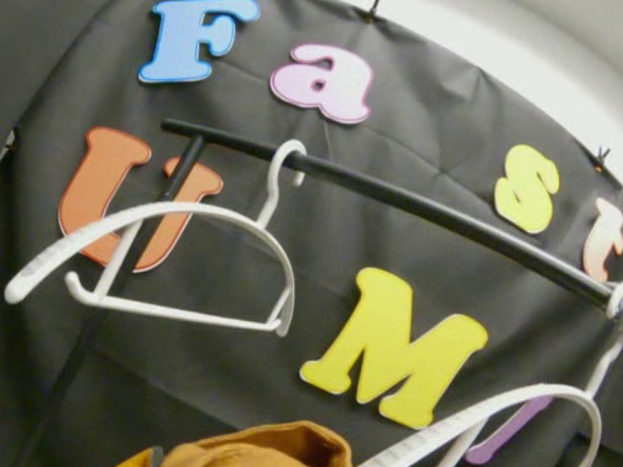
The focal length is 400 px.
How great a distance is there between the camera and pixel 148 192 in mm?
767

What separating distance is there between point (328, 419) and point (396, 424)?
0.157m

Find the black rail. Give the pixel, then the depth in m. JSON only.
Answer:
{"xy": [439, 215], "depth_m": 0.293}

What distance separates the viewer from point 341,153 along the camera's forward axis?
841 millimetres

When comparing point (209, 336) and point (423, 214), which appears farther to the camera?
point (209, 336)

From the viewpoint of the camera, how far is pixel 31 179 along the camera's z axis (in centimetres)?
68.7

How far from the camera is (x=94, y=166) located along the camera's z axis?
73.5cm

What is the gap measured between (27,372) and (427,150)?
1056mm

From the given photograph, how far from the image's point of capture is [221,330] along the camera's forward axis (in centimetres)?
70.2

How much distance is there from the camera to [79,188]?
72.1 centimetres

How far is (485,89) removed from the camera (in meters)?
0.930

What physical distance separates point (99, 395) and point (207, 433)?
0.779ft

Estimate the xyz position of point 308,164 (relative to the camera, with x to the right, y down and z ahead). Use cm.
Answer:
(0.0, -6.7, 34.0)

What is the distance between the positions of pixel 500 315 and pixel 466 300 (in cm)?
10.3

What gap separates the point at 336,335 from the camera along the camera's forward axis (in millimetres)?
748

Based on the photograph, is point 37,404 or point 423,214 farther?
point 37,404

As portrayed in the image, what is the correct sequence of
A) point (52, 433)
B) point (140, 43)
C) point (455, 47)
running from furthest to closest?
point (455, 47) > point (140, 43) > point (52, 433)

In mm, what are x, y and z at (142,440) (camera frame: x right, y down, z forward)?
(-315, 480, 644)
